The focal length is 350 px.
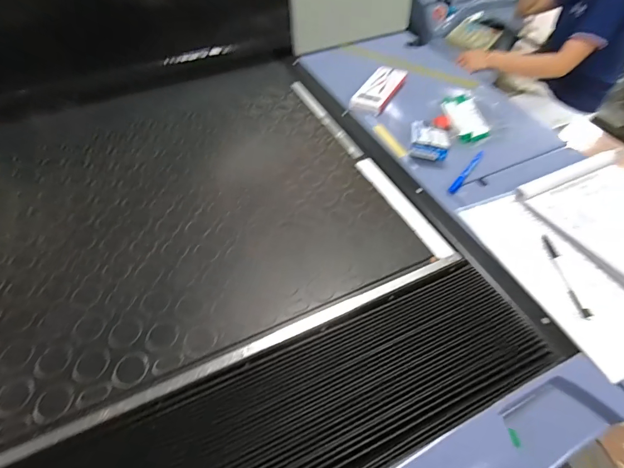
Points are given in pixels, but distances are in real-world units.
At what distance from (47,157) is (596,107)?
1.790 metres

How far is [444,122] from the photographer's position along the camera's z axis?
2.540 ft

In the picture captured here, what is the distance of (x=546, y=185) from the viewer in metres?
0.602

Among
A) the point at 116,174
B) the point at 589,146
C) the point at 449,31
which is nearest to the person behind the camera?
the point at 116,174

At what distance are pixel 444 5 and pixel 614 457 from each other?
4.725 feet

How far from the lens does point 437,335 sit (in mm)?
478

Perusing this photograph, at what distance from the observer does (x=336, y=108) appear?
818mm

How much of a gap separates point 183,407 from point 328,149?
1.687 ft

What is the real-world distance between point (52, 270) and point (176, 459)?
341 mm

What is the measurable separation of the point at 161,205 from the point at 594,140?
135.6 cm

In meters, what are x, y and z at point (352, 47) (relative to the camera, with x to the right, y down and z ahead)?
(0.116, -0.530, 1.001)

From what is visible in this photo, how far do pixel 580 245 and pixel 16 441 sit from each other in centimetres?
77.7

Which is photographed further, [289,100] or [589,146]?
[589,146]

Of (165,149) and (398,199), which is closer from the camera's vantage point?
(398,199)

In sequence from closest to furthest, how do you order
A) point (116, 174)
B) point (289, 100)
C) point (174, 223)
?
point (174, 223)
point (116, 174)
point (289, 100)

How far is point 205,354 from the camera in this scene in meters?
0.453

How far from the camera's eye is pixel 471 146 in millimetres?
720

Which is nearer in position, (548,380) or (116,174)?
(548,380)

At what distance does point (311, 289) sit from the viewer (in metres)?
0.511

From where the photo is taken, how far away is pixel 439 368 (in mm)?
451

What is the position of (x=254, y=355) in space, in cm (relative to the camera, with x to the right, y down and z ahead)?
(-7.4, 15.7, 45.5)

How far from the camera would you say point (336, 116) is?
2.597ft

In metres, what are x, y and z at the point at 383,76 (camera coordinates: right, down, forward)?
(0.169, -0.374, 0.840)
